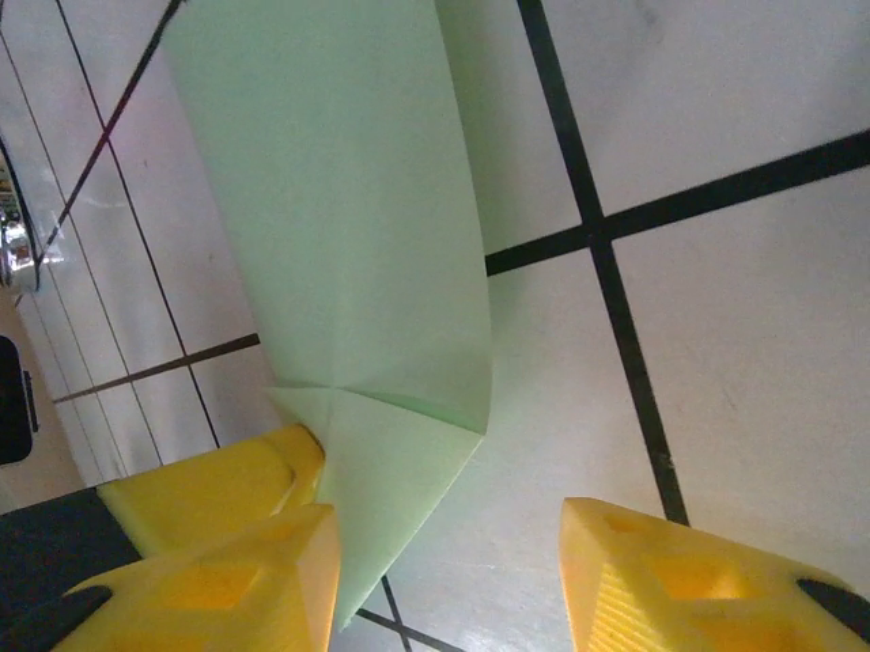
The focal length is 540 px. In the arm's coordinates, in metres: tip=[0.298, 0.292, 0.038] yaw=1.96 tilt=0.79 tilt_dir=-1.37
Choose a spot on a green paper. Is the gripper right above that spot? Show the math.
Green paper: at (321, 102)
Going straight down, the gripper lands at: (532, 469)
Gap right in the image ≈ -0.058 m
Gap up in the image ≈ 0.075 m
Image right, in the arm's axes = (cos(yaw), sin(yaw)) = (cos(1.96), sin(1.96)) = (-0.379, 0.925)
Image up, in the arm's axes = (-sin(yaw), cos(yaw)) = (-0.925, -0.379)
Move = gap right × image right + gap up × image up = -0.058 × (-0.379, 0.925) + 0.075 × (-0.925, -0.379) = (-0.047, -0.082) m
Target = tip + move = (0.298, 0.292) + (-0.047, -0.082) = (0.251, 0.210) m
Distance to move = √((-0.047)² + (-0.082)²) = 0.095 m
Lined up (within 0.02 m)? 0.095 ≥ 0.02, so no
